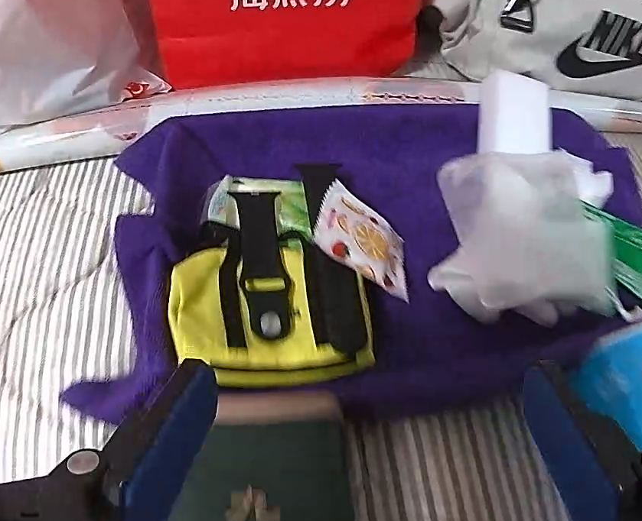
Looking through the camera, the small fruit-printed packet located at (x=363, y=242) is about 26.7 cm away.
Depth-wise, of the point at (x=468, y=36) and the point at (x=10, y=25), the nearer is the point at (x=10, y=25).
Looking at the point at (x=125, y=467) and the purple towel located at (x=194, y=169), the one further back is the purple towel located at (x=194, y=169).
Of the point at (x=315, y=499) and the point at (x=233, y=118), the more remote from the camera is the point at (x=233, y=118).
Ranking the point at (x=495, y=40) and the point at (x=618, y=198) by depth, the farther comes out as the point at (x=495, y=40).
